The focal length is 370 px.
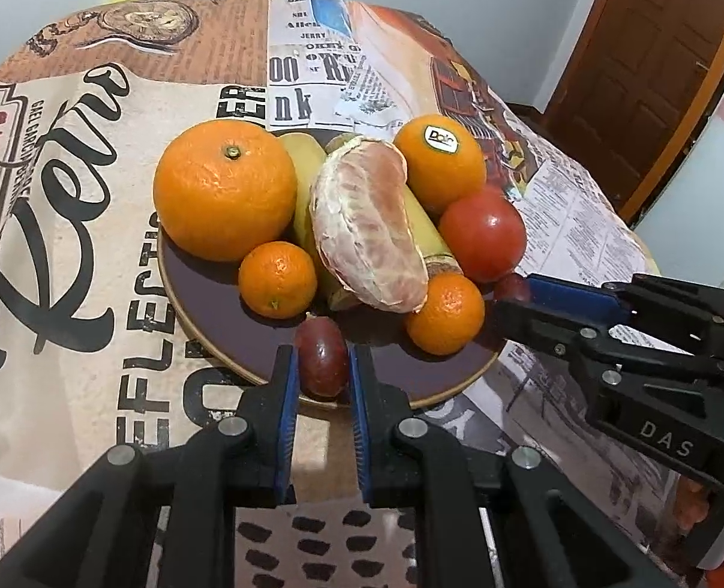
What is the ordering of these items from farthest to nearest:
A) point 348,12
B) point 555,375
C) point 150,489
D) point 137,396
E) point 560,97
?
point 560,97
point 348,12
point 555,375
point 137,396
point 150,489

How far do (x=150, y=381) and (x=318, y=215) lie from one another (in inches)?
3.86

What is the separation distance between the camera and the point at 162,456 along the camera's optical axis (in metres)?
0.070

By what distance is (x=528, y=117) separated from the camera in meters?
1.940

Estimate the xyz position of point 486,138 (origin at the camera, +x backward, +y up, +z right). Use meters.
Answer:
(-0.322, 0.148, 0.124)

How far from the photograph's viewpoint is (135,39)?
0.869 ft

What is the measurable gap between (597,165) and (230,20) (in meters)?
2.008

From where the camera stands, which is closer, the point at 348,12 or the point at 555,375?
the point at 555,375

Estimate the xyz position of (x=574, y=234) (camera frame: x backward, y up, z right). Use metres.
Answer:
(-0.276, 0.047, 0.184)

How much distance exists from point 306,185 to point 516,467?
0.507 feet

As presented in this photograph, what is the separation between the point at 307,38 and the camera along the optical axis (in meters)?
0.364

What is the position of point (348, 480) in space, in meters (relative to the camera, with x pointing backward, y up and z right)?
(-0.135, -0.075, -0.004)

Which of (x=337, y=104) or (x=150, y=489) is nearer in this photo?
(x=150, y=489)

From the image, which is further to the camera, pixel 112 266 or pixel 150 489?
pixel 112 266

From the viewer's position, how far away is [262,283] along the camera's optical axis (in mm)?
144

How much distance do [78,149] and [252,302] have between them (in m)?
0.182

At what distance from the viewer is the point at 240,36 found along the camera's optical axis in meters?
0.338

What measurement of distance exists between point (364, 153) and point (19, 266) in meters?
0.193

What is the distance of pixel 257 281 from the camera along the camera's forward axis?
144 millimetres

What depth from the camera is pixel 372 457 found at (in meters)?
0.076

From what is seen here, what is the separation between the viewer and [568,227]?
0.278m

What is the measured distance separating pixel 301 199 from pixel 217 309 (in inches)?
2.62

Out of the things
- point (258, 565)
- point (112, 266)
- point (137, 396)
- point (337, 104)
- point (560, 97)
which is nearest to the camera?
point (258, 565)
